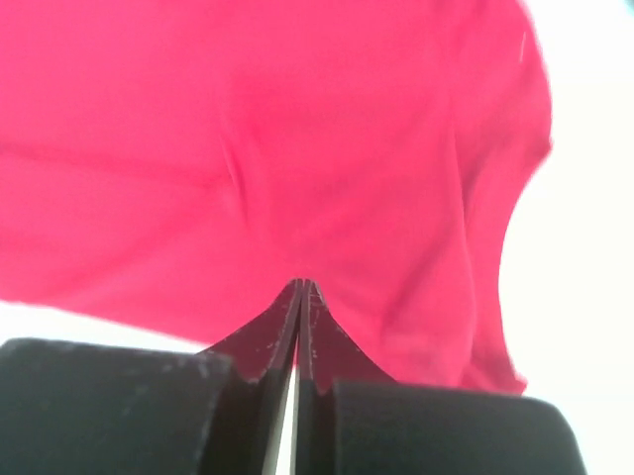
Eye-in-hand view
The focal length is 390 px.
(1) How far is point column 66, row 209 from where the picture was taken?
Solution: About 292 mm.
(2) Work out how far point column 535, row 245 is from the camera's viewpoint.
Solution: About 283 mm.
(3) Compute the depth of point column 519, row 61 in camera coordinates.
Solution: About 273 mm.
